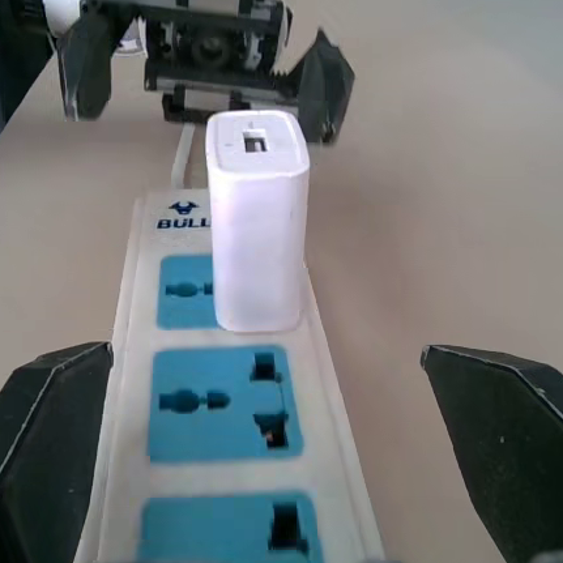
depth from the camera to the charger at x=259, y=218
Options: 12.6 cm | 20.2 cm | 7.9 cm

12.6 cm

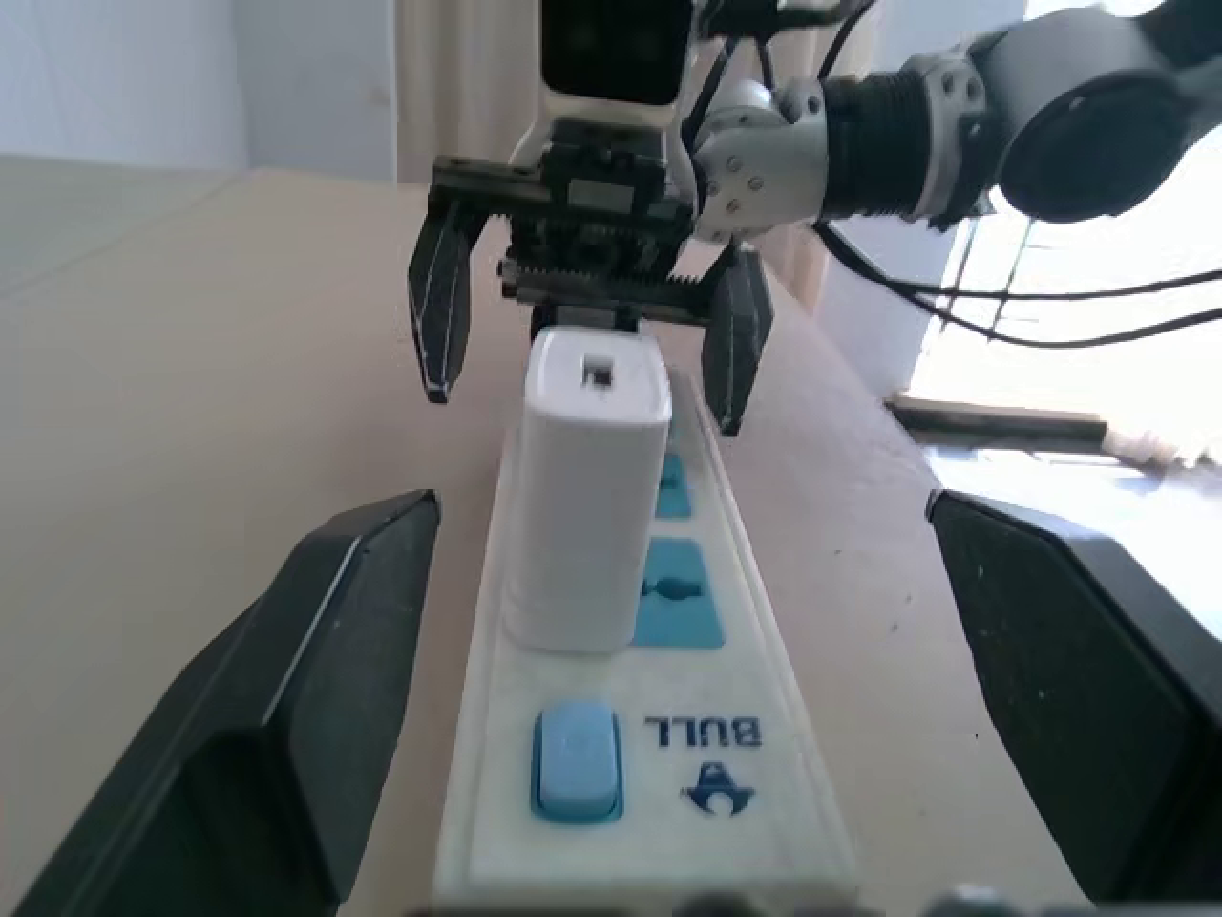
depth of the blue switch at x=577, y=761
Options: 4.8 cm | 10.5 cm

10.5 cm

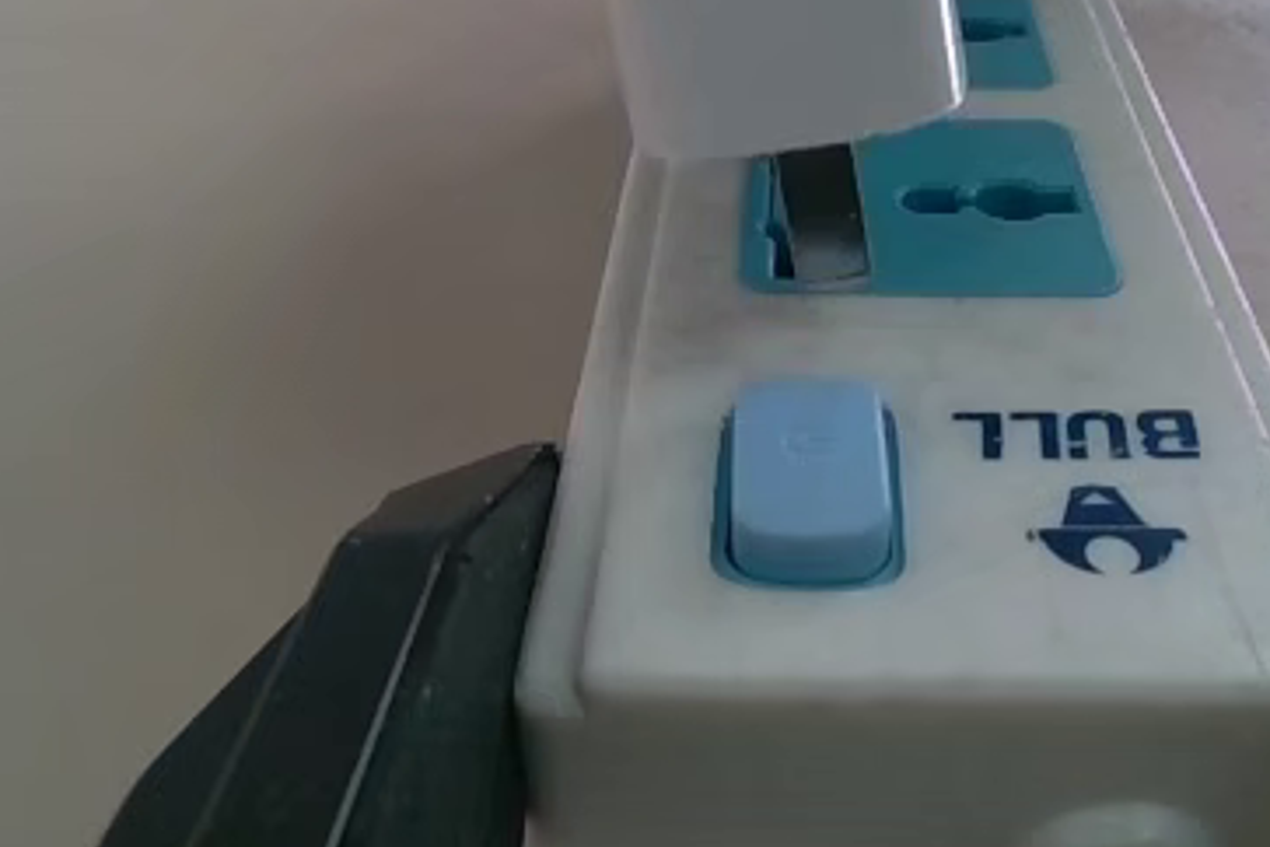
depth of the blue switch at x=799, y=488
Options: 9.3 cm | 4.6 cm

9.3 cm

